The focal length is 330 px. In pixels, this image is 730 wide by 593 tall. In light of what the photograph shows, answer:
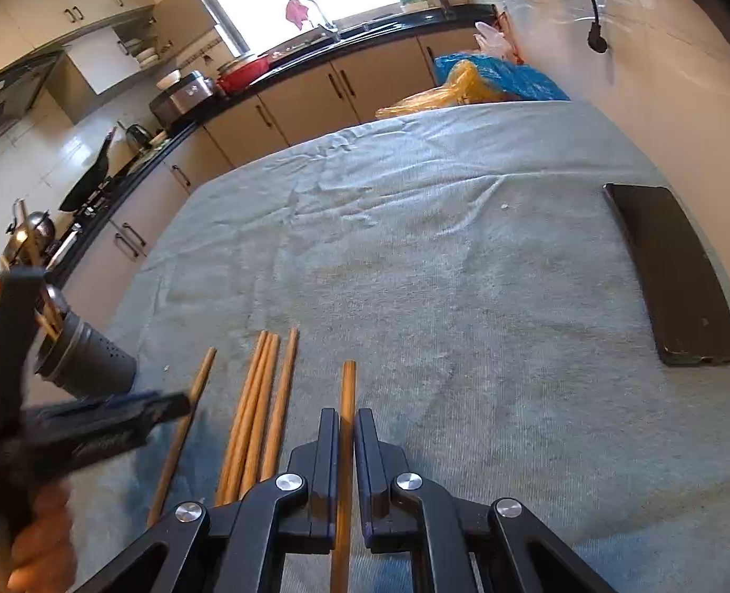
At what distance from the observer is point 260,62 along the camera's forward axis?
1375 millimetres

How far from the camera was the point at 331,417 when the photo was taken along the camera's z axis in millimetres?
111

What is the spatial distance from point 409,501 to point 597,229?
0.762ft

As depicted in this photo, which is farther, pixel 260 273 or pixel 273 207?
pixel 273 207

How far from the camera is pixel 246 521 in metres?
0.058

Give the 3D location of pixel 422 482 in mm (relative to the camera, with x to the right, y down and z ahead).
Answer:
(16, 49, 76)

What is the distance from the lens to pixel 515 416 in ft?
0.473

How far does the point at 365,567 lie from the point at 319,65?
149.5 cm

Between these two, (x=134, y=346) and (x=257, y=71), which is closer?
(x=134, y=346)

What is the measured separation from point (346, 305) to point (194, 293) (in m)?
0.194

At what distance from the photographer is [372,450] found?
0.092 meters

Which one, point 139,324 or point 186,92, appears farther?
point 186,92

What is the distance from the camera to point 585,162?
24.4cm

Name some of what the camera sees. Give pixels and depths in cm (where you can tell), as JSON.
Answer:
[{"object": "single chopstick", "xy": [199, 385], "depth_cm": 22.7}, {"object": "cloth", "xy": [452, 233], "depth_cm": 24.0}, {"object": "black phone", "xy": [672, 270]}]

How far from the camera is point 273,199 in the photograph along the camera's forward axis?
1.254ft

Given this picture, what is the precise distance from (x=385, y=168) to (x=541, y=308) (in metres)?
0.231

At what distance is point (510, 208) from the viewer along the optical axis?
9.29 inches

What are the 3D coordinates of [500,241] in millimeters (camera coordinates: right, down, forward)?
(98, -42, 219)
